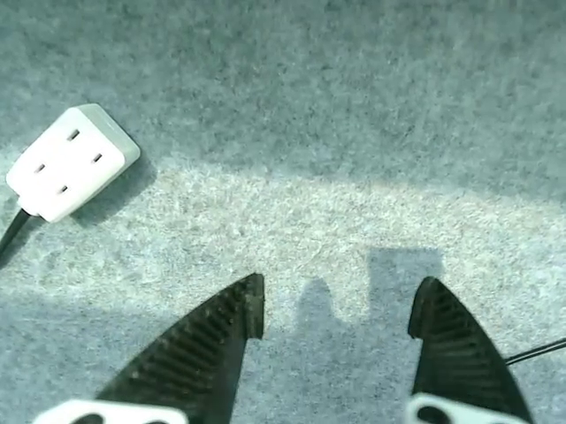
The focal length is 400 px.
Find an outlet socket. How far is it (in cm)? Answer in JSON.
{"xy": [70, 163], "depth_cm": 16.4}
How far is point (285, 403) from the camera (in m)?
0.23
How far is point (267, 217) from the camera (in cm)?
19.5
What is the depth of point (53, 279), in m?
0.20
